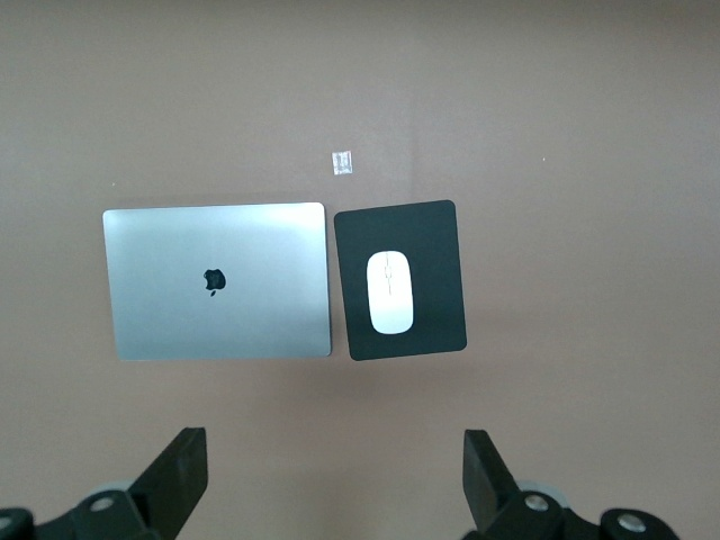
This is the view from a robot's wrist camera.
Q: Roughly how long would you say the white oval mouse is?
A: It measures roughly 11.3 cm.
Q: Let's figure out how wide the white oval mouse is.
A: Just about 5.8 cm.
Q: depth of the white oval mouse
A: It's 59.1 cm away.
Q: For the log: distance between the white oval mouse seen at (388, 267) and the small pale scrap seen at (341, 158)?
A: They're about 15.8 cm apart.
